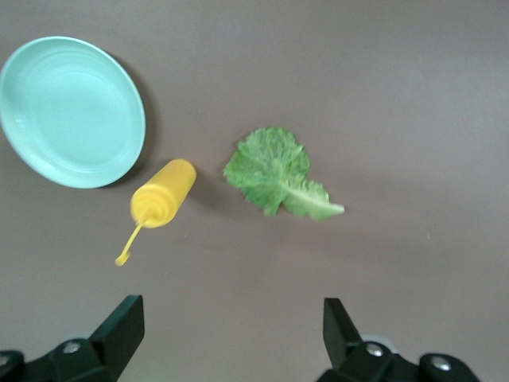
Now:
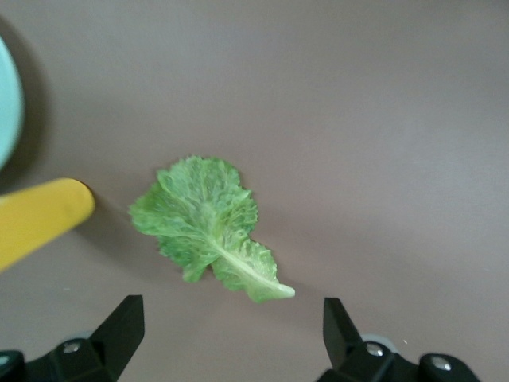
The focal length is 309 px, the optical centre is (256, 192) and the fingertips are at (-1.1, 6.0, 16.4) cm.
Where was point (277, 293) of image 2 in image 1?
[332, 211]
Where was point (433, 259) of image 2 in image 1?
[441, 174]
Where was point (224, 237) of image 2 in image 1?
[289, 181]
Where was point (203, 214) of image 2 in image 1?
[274, 167]
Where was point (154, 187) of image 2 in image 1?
[235, 154]
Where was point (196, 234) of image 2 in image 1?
[270, 181]
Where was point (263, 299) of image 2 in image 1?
[322, 218]
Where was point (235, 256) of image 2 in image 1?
[299, 192]
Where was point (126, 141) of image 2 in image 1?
[212, 126]
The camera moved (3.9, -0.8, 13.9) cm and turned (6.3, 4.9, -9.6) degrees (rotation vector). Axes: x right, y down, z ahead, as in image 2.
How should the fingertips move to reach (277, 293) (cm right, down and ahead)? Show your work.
Match in image 1: (332, 211)
Lens distortion: small
Corrected for the turn = (332, 211) rotated by (-6.3, -4.9, 9.6) degrees = (298, 255)
Parallax in y = 255 - 293 = -38 px
Pixels from centre = 255 - 192 = 63 px
Depth = (focal length · move down - pixels from centre · move ahead) / parallax = (309 · (-0.8) - 63 · 13.9) / (-38) = (-247.2 - 875.7) / (-38) = -1122.9 / (-38) = 29.6 cm
Right of the camera = (x - centre x) · depth / focal length = (277 - 256) · 29.6 / 309 = 2.0 cm
Down from the camera = (y - centre y) · depth / focal length = (293 - 192) · 29.6 / 309 = 9.7 cm
Offset = (right, down, depth) - fingertips = (2.0, 9.7, 29.6) - (-1.1, 6.0, 16.4) = (3.1, 3.7, 13.2) cm
Would the fingertips close on that exact spot? no
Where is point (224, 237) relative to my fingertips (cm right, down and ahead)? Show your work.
Match in image 1: (289, 181)
Lens distortion: small
Corrected for the turn = (289, 181) rotated by (-6.3, -4.9, 9.6) degrees = (261, 218)
Parallax in x = 261 - 224 = 37 px
Pixels from centre = 261 - 256 = 5 px
Depth = (focal length · move right - pixels from centre · move ahead) / parallax = (309 · 3.9 - 5 · 13.9) / 37 = (1205.1 - 69.5) / 37 = 1135.6 / 37 = 30.7 cm
Right of the camera = (x - centre x) · depth / focal length = (224 - 256) · 30.7 / 309 = -3.2 cm
Down from the camera = (y - centre y) · depth / focal length = (237 - 192) · 30.7 / 309 = 4.5 cm
Offset = (right, down, depth) - fingertips = (-3.2, 4.5, 30.7) - (-1.1, 6.0, 16.4) = (-2.1, -1.5, 14.3) cm
Would the fingertips close on that exact spot? no
